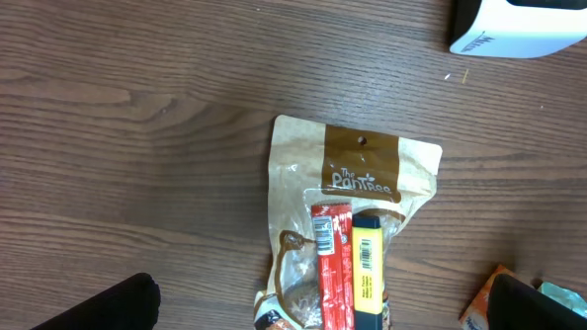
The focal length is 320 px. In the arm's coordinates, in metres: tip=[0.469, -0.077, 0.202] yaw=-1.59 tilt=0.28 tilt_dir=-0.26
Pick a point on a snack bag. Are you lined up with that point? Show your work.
Snack bag: pixel (366, 169)
Spot straight below the gripper: (301, 182)
Gap right in the image ≈ 0.055 m
Gap up in the image ≈ 0.009 m
Image right, in the arm's axes = (cos(yaw), sin(yaw)) = (cos(-1.59), sin(-1.59)) = (-0.019, -1.000)
Image up, in the arm's axes = (-sin(yaw), cos(yaw)) = (1.000, -0.019)
Move = gap right × image right + gap up × image up = 0.055 × (-0.019, -1.000) + 0.009 × (1.000, -0.019) = (0.008, -0.055) m
Target = tip + move = (0.469, -0.077) + (0.008, -0.055) = (0.477, -0.132) m
Distance to move = √(0.008² + (-0.055)²) = 0.056 m
Lined up (within 0.02 m)? 0.056 ≥ 0.02, so no
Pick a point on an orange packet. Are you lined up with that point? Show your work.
Orange packet: pixel (472, 320)
Spot straight below the gripper: (301, 182)
Gap right in the image ≈ 0.170 m
Gap up in the image ≈ -0.145 m
Image right, in the arm's axes = (cos(yaw), sin(yaw)) = (cos(-1.59), sin(-1.59)) = (-0.019, -1.000)
Image up, in the arm's axes = (-sin(yaw), cos(yaw)) = (1.000, -0.019)
Move = gap right × image right + gap up × image up = 0.170 × (-0.019, -1.000) + (-0.145) × (1.000, -0.019) = (-0.148, -0.167) m
Target = tip + move = (0.469, -0.077) + (-0.148, -0.167) = (0.321, -0.244) m
Distance to move = √((-0.148)² + (-0.167)²) = 0.223 m
Lined up (within 0.02 m)? 0.223 ≥ 0.02, so no
